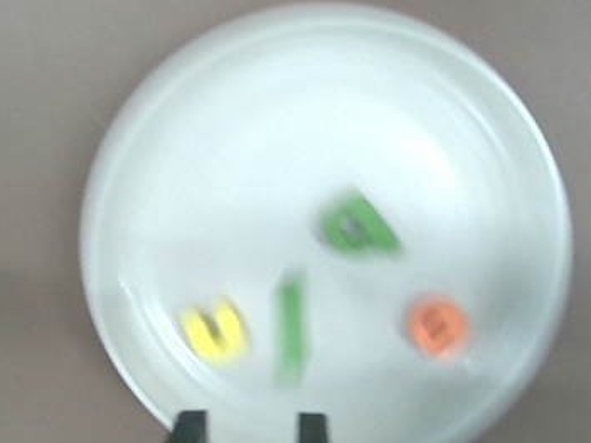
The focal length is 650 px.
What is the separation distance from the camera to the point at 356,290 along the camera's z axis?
0.290 metres

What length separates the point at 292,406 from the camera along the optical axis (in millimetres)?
299

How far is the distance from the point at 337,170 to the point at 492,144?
0.065 meters

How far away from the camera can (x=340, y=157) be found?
0.910 feet

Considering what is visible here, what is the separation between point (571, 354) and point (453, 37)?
0.158 metres

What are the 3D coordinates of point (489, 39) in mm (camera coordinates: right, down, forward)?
(83, -78, 277)

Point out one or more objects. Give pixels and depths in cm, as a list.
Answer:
- beige plate (260, 81): 26.5 cm

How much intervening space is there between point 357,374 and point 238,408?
0.185ft

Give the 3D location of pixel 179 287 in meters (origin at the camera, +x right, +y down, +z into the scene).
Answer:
(-0.051, 0.029, 0.286)

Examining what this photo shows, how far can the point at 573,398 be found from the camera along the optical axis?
313 mm

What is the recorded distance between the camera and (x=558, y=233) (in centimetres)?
27.1

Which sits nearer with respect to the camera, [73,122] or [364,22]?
[364,22]

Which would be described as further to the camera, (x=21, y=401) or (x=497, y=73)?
(x=21, y=401)

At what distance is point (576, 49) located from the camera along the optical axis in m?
0.280

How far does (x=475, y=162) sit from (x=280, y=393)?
0.441ft

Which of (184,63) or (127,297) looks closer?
(184,63)

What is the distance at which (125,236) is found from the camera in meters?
0.275

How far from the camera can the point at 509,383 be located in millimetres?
286
